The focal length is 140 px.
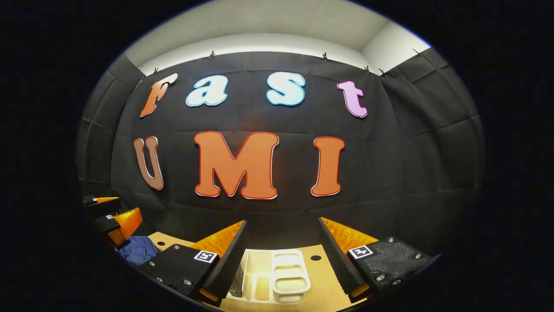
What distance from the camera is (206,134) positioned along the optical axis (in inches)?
19.90

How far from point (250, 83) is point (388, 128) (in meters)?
0.81

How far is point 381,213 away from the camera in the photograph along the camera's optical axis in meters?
0.58

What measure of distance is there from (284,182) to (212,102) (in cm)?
51.7

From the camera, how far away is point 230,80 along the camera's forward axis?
1.855 ft

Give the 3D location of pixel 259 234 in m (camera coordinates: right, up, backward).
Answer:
(-0.086, -0.403, -0.563)

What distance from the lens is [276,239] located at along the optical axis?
1.886ft

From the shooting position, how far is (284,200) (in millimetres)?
555

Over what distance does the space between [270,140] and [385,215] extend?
817 millimetres

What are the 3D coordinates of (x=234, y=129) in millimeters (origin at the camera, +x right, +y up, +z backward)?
(-174, 133, -527)

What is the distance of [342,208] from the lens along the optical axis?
1.927ft

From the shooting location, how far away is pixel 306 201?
566mm

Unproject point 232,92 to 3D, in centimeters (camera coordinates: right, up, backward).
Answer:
(-21.3, 34.8, -55.2)

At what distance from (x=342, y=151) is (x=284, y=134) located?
0.27 metres

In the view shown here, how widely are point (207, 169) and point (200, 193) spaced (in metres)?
0.12

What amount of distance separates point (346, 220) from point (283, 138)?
561 mm

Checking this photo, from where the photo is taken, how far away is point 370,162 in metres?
0.60

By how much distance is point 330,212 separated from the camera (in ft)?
1.91
